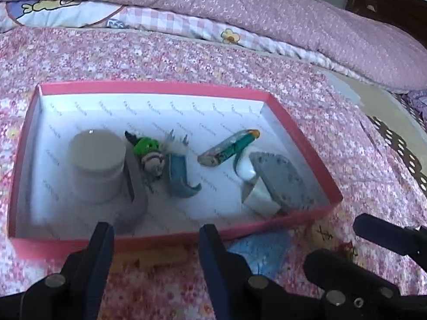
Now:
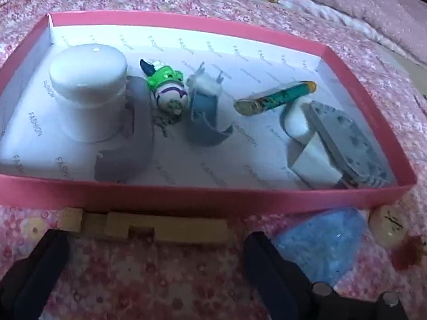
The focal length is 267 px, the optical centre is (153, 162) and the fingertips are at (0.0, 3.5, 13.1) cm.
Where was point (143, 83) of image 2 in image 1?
[130, 150]
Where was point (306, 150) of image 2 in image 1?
[254, 190]
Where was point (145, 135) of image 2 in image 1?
[141, 196]
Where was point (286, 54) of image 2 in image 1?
[235, 104]
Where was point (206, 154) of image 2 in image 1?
[182, 202]
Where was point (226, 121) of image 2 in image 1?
[194, 174]
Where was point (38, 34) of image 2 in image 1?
[35, 102]
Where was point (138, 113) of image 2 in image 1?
[133, 180]
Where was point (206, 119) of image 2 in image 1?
[180, 177]
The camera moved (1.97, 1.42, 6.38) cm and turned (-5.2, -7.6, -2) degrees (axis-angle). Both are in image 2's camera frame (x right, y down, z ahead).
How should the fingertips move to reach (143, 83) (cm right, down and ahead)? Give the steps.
In image 1: (130, 150)
Lens distortion: too large to triangulate
Depth ≈ 16.0 cm
Right of the camera ≈ -0.6 cm
Down from the camera ≈ -4.9 cm
Offset = (right, down, depth) − fingertips = (-0.6, -4.9, 16.0) − (0.0, 3.5, 13.1) = (-0.6, -8.4, 2.9) cm
Would the fingertips close on that exact spot? no
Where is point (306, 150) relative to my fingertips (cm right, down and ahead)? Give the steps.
In image 1: (254, 190)
Lens distortion: too large to triangulate
Depth ≈ 13.7 cm
Right of the camera ≈ 8.9 cm
Down from the camera ≈ -0.7 cm
Offset = (right, down, depth) − fingertips = (8.9, -0.7, 13.7) − (0.0, 3.5, 13.1) = (8.9, -4.2, 0.6) cm
Would the fingertips close on that exact spot? no
